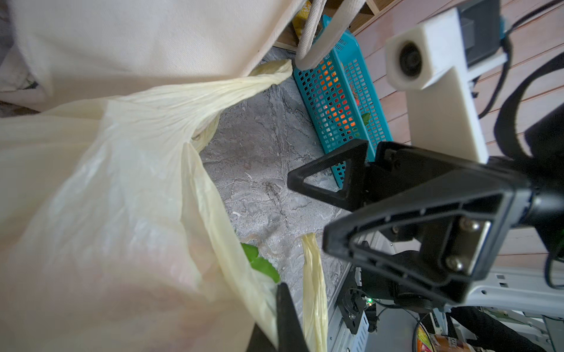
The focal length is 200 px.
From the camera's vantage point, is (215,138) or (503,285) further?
(503,285)

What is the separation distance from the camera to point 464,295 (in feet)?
0.353

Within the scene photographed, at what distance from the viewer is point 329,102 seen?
0.408m

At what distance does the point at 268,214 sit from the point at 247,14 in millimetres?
216

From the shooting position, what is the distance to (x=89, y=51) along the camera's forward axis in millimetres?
114

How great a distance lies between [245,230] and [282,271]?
0.266 ft

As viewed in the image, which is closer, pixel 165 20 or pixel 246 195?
pixel 165 20

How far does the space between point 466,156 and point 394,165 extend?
42 millimetres

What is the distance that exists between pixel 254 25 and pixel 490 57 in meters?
0.133

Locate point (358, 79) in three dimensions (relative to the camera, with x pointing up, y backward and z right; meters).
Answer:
(0.251, -0.567, 0.211)

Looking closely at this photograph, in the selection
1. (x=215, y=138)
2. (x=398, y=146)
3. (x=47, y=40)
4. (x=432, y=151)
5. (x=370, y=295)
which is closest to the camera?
(x=47, y=40)

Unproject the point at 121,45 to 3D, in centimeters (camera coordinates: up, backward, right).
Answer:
(7.2, -11.7, -9.5)

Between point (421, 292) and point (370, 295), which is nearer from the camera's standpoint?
point (421, 292)

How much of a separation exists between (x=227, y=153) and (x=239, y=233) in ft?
0.315

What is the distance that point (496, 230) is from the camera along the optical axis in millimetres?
97

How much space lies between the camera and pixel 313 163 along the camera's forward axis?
6.85 inches

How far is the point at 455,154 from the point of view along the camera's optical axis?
0.130m

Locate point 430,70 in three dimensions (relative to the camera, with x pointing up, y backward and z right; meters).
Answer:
(0.055, -0.115, 0.083)

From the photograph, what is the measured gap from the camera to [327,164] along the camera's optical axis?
0.177m

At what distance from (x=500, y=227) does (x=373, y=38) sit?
2.068 ft

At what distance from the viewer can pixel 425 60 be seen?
0.116 m

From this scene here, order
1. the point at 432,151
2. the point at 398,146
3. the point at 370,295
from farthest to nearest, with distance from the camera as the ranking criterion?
the point at 370,295 → the point at 398,146 → the point at 432,151

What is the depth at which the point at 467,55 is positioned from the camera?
112 millimetres
